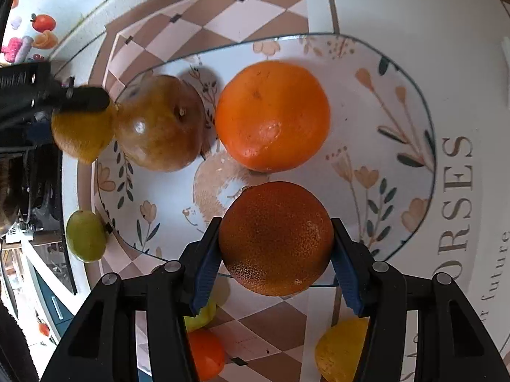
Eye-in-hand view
> In pixel coordinates with the origin at the top-left and y increasing downward, which has the smaller y value: the brown pear or the dark orange seen at (276,238)?
the brown pear
> Scanning the image from right to left, is the dark orange seen at (276,238) passed before the brown pear?
yes
> If the items were listed from top to bottom as they appear in the image, would the dark orange seen at (276,238) come before the yellow citrus?
yes
> Suppose the image is cut down the middle and the two halves trade places. Would the brown pear then sit in the right-hand half?
yes
> Would the yellow citrus be left of centre in a horizontally flipped copy of this image?
yes
> Does the right half of the photo contain more or less of the yellow citrus than the left half?
more
